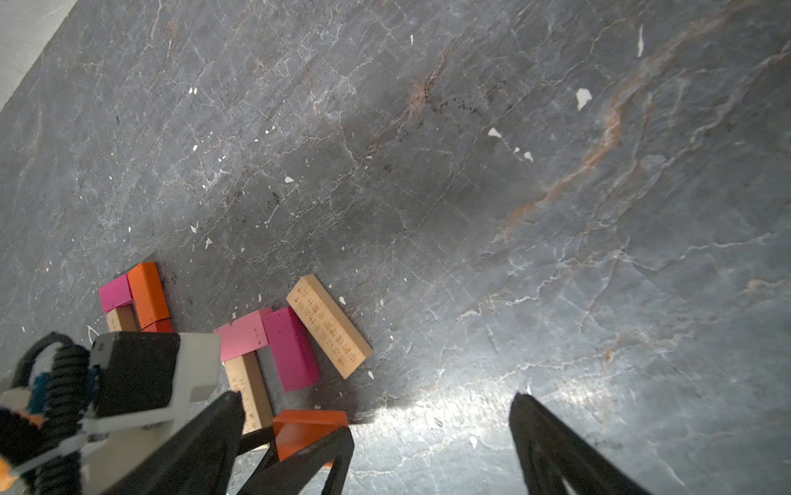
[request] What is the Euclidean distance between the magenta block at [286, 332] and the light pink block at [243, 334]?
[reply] Looks like 47 mm.
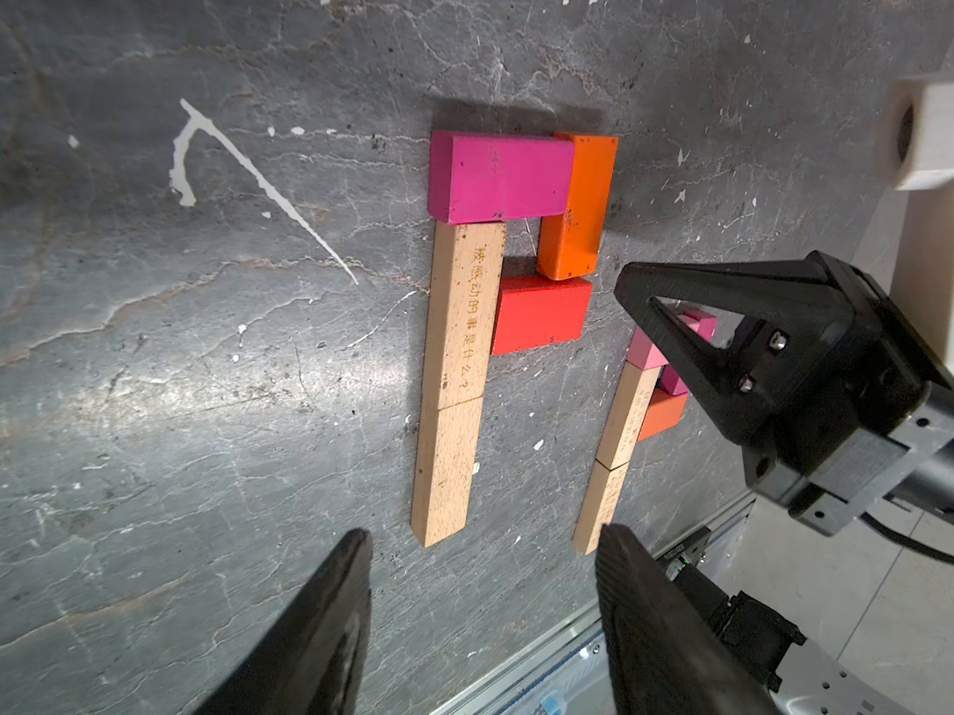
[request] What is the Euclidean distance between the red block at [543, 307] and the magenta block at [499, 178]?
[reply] Looks like 64 mm.
